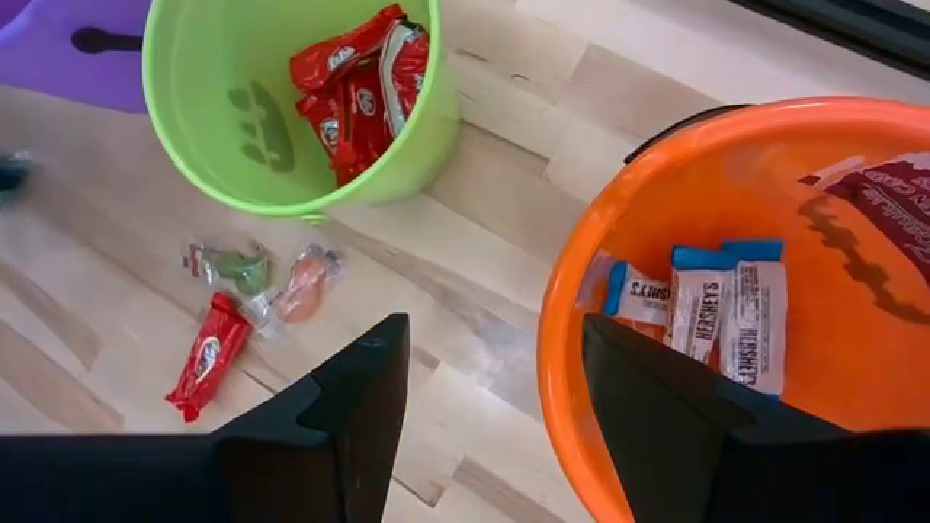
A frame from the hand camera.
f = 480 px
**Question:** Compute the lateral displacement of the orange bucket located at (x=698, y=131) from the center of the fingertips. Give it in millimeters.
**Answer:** Roughly 65 mm right for the orange bucket located at (x=698, y=131).

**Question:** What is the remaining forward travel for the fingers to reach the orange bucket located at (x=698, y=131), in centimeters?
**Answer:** 6.0 cm.

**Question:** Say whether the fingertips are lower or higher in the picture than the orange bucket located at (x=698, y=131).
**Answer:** The fingertips are lower in the picture.

